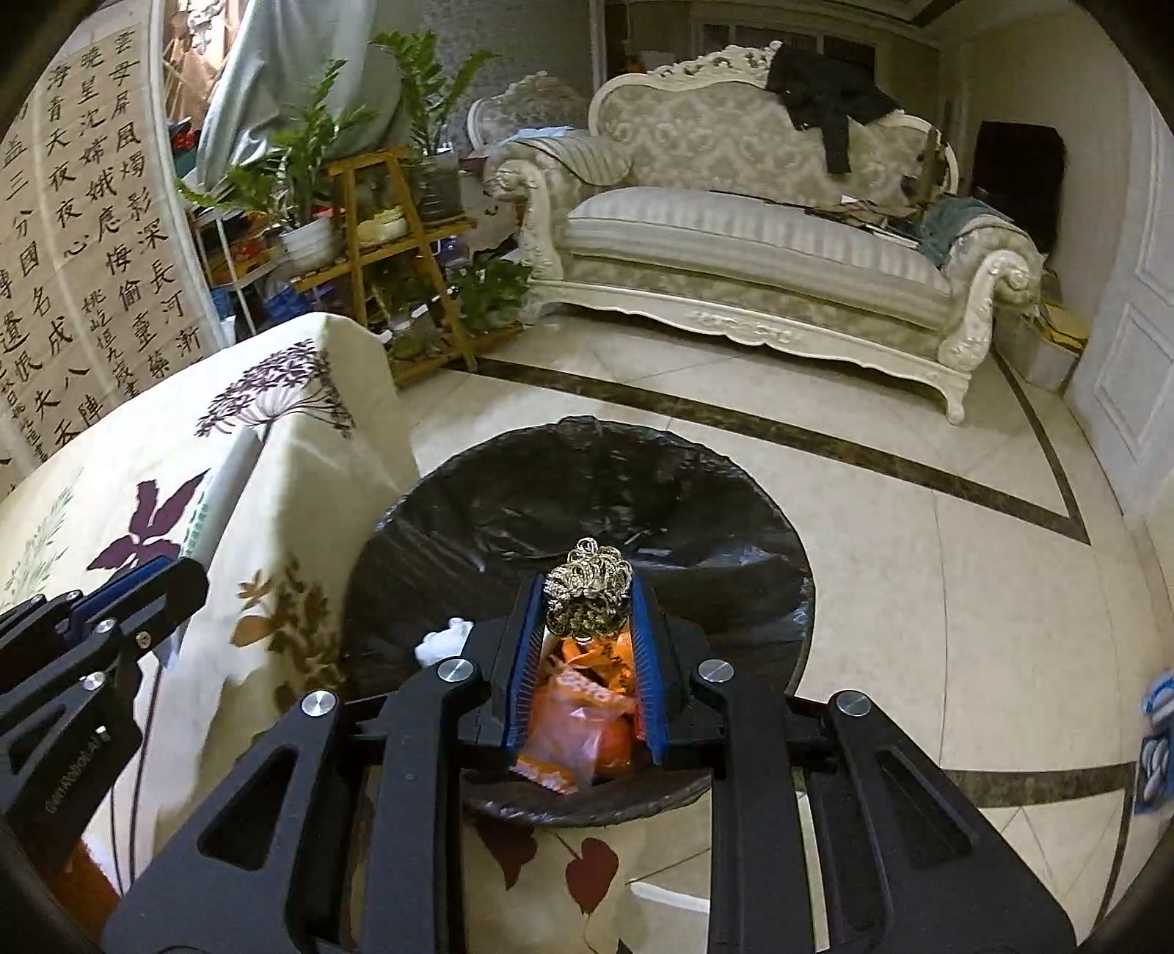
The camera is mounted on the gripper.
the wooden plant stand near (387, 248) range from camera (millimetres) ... 1025
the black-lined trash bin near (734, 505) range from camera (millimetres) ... 289
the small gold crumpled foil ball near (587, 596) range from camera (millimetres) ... 112
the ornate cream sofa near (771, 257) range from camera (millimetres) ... 1114
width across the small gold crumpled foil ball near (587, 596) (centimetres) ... 2
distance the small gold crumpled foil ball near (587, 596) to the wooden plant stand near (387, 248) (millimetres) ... 1237
